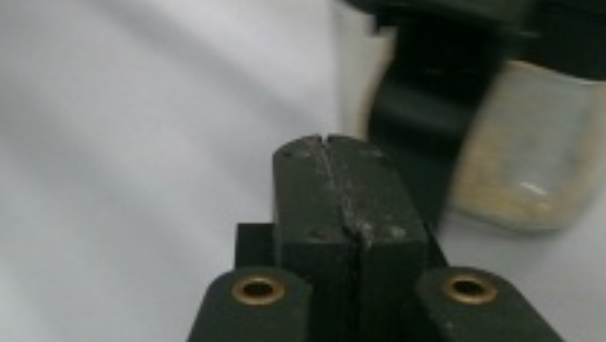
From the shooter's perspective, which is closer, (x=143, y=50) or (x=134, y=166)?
(x=134, y=166)

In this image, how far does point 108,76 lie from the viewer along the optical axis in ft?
0.716

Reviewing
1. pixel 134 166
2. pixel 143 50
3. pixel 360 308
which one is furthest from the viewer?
pixel 143 50

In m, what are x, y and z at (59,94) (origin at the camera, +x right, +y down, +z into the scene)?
(-0.086, -0.027, 0.217)

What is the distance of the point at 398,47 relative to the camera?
12.5 centimetres

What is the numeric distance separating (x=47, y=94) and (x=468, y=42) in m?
0.156

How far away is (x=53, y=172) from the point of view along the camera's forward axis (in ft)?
0.650

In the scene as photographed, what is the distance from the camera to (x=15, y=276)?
0.590ft

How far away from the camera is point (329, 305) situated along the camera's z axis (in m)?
0.079

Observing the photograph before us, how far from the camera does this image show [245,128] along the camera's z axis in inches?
7.84

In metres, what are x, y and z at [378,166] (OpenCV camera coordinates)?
(0.011, -0.001, 0.094)

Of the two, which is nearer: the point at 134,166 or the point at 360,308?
the point at 360,308

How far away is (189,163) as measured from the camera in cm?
19.4

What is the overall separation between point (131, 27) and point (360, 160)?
161 mm

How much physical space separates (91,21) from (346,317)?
0.631 ft

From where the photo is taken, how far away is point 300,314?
67 mm

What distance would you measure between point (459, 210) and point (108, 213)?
0.335 ft

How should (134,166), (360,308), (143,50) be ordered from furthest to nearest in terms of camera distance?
(143,50) > (134,166) > (360,308)

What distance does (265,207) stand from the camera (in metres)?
0.183

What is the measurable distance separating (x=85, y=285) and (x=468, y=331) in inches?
5.38

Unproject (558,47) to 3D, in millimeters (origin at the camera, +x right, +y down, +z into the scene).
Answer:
(47, -23, 118)

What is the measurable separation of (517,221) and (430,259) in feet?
0.305
